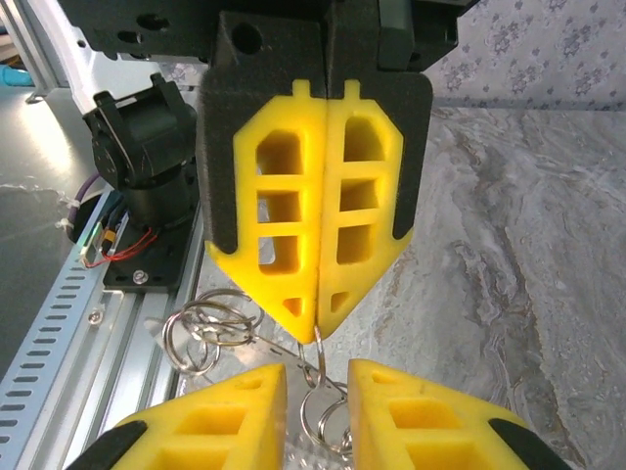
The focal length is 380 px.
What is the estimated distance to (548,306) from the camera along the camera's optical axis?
36.7 cm

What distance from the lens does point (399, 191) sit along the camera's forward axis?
94mm

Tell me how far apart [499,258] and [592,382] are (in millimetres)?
138

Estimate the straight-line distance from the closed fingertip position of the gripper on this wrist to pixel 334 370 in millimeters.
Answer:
235

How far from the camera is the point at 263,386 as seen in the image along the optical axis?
3.05 inches

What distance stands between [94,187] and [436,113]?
50.7cm

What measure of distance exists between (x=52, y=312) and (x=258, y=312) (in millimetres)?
185

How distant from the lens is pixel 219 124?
7.5cm

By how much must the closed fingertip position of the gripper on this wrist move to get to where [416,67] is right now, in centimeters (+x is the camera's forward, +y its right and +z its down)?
(2.7, 3.1, -8.9)

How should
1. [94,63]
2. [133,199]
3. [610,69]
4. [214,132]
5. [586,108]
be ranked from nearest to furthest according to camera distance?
1. [214,132]
2. [94,63]
3. [133,199]
4. [610,69]
5. [586,108]

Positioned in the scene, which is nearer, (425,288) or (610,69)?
(425,288)

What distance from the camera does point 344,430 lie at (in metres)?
0.277

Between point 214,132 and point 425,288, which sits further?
point 425,288

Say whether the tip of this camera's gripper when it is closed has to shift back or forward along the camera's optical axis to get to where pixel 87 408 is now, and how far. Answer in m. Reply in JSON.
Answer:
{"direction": "forward", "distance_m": 0.193}

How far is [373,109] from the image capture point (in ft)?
0.277

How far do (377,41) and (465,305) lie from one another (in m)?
0.331

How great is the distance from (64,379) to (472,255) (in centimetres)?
39.6

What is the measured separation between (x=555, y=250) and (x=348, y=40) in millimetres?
431

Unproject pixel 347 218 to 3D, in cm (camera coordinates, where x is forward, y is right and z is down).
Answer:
(9.2, 0.8, -0.4)

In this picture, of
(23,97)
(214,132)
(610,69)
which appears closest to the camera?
(214,132)

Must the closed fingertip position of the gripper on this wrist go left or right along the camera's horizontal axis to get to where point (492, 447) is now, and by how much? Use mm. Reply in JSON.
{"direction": "right", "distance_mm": 25}

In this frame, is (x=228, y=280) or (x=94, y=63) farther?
(x=228, y=280)

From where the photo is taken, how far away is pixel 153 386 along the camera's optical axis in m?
0.301

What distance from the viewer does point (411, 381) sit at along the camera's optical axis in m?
0.078

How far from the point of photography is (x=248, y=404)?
70 millimetres

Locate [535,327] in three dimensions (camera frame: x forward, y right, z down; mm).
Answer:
(351, 205, 85)

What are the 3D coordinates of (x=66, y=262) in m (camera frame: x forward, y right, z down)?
(0.378, -0.248, 0.027)
